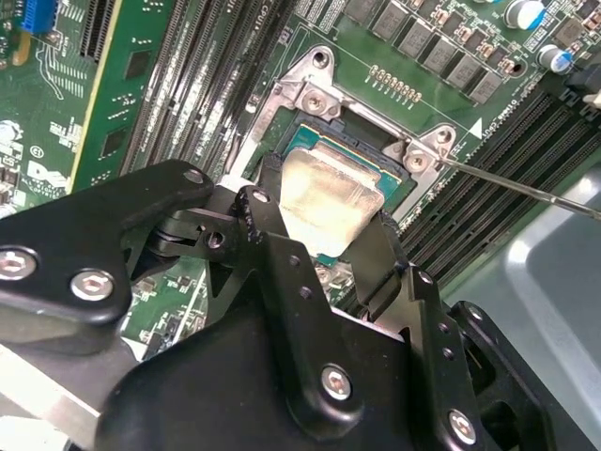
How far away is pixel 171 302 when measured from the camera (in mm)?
201

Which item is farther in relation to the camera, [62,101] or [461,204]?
[461,204]

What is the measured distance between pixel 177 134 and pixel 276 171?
1.67 inches

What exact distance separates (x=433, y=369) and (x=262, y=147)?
101 mm

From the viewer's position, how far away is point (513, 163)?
5.86 inches

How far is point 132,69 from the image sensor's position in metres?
0.11

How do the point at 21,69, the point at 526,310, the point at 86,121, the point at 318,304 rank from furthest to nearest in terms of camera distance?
the point at 526,310 → the point at 21,69 → the point at 86,121 → the point at 318,304

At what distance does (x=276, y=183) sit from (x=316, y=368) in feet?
0.26

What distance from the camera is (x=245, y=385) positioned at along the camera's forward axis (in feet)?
0.20

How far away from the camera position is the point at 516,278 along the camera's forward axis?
166 millimetres

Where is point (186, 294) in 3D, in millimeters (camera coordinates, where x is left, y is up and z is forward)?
(60, -37, 197)

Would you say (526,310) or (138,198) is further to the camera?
(526,310)

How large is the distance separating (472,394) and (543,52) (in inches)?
4.57

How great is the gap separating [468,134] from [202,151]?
10.4 cm

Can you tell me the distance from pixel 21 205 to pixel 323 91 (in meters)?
0.14

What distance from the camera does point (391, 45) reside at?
0.12m

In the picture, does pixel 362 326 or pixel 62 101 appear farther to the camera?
pixel 62 101

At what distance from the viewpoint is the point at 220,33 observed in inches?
4.84

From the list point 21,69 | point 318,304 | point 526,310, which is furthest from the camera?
point 526,310

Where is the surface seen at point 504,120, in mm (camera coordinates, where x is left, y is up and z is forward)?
(-78, 39, 140)

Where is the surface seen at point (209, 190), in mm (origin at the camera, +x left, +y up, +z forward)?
(25, 10, 106)

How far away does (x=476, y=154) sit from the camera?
0.485 ft

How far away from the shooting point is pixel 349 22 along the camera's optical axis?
12.1cm
